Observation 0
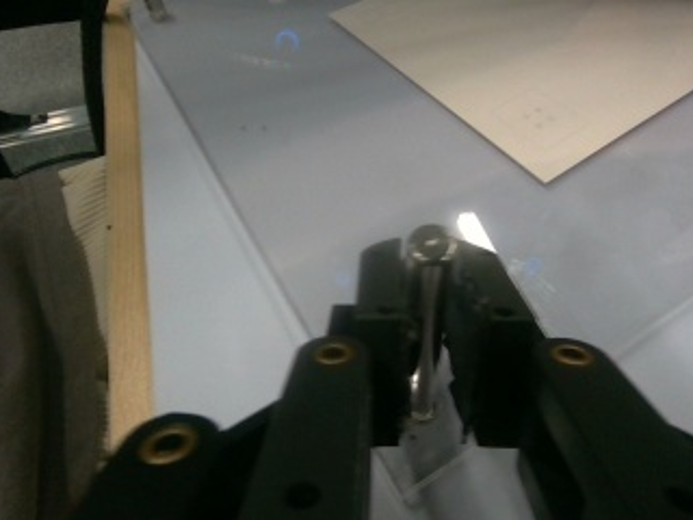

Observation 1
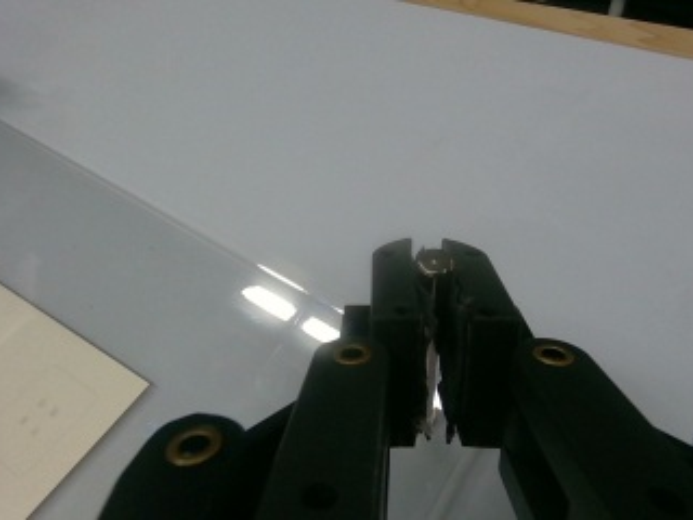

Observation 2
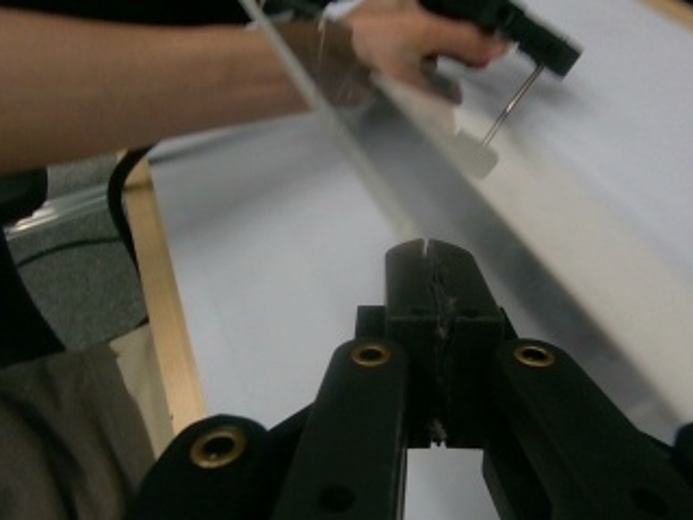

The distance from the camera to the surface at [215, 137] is 0.407 m.
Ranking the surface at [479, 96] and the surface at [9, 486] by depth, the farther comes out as the surface at [479, 96].
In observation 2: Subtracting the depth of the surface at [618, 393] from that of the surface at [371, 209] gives 0.099 m.
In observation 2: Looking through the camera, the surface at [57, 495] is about 0.301 m away.
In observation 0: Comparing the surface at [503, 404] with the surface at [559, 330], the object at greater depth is the surface at [559, 330].
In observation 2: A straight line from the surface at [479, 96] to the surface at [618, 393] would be 0.269 m long.
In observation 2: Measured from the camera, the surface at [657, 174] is 0.323 m away.
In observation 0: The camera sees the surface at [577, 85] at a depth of 0.187 m.
